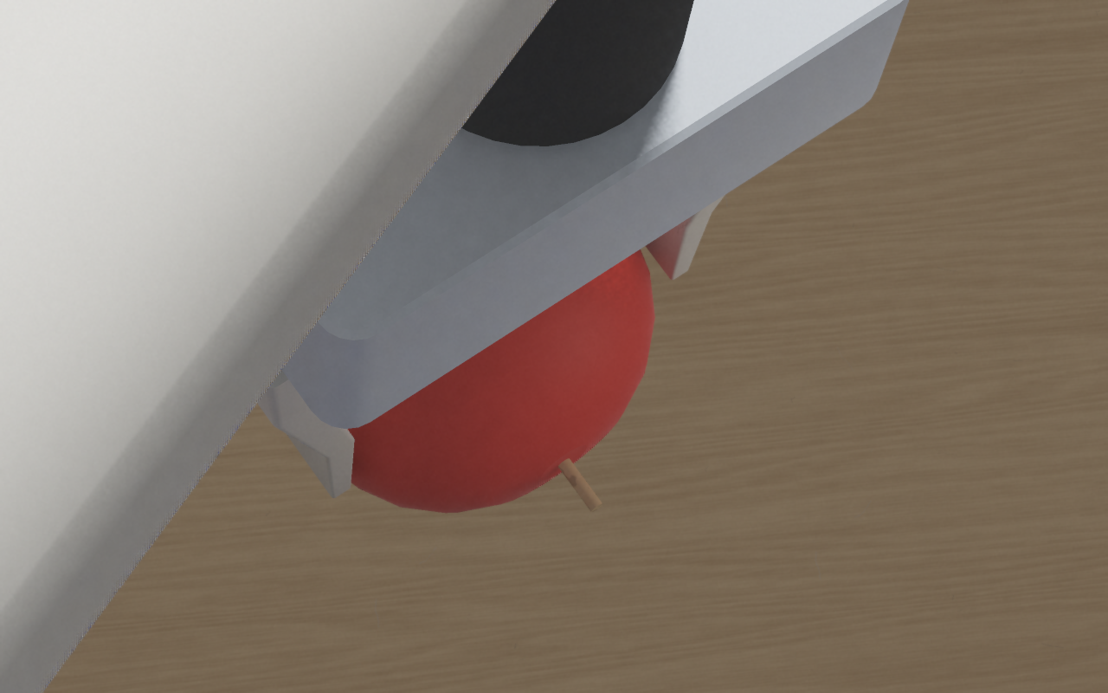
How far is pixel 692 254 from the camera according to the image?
751 millimetres

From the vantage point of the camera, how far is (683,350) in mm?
2196

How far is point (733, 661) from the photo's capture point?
2.102m

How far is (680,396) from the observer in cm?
218.0

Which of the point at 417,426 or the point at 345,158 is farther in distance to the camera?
the point at 417,426

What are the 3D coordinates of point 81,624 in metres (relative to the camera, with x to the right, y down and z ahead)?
(-0.042, 0.025, 0.375)

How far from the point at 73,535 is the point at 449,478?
37.0 cm

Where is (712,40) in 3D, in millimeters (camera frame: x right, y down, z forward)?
(23, -45, 623)

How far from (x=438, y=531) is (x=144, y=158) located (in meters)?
1.746

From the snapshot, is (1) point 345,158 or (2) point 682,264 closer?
(1) point 345,158

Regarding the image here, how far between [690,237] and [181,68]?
36.2cm

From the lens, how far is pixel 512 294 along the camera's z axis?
63.0 centimetres

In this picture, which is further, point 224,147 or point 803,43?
point 803,43

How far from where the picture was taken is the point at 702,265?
7.301ft

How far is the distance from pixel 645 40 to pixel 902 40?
174.7cm

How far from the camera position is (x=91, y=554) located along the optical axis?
372mm

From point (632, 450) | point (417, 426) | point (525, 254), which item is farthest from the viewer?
point (632, 450)

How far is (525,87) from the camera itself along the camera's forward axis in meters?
0.592

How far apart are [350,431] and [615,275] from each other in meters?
0.054

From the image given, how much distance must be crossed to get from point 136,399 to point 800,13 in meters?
0.268

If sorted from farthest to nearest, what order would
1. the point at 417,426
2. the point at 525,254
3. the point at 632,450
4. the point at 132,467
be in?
the point at 632,450 > the point at 417,426 > the point at 525,254 > the point at 132,467

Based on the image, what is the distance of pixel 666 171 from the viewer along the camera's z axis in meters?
0.626

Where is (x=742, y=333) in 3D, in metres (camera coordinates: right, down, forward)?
(0.098, -0.007, 2.206)
